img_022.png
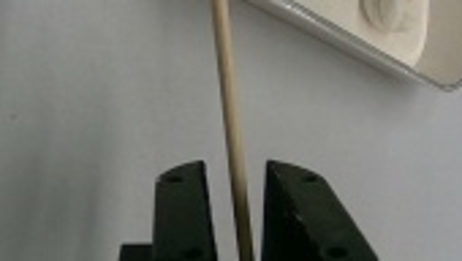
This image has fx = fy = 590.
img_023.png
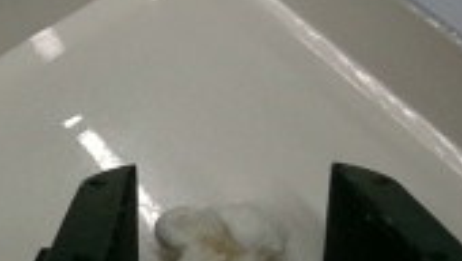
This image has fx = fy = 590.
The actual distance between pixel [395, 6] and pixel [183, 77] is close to 48 millimeters.
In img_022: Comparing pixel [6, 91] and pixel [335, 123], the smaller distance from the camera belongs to pixel [6, 91].
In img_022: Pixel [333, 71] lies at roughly 194 millimeters from the camera.
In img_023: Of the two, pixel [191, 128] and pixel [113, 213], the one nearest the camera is pixel [113, 213].
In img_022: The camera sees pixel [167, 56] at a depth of 142 millimeters.
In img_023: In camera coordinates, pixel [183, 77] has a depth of 139 millimeters.
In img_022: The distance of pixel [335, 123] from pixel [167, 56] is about 73 millimeters.
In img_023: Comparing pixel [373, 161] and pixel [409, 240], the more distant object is pixel [373, 161].
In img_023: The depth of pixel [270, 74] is 139 millimeters.
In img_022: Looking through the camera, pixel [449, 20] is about 233 millimeters away.
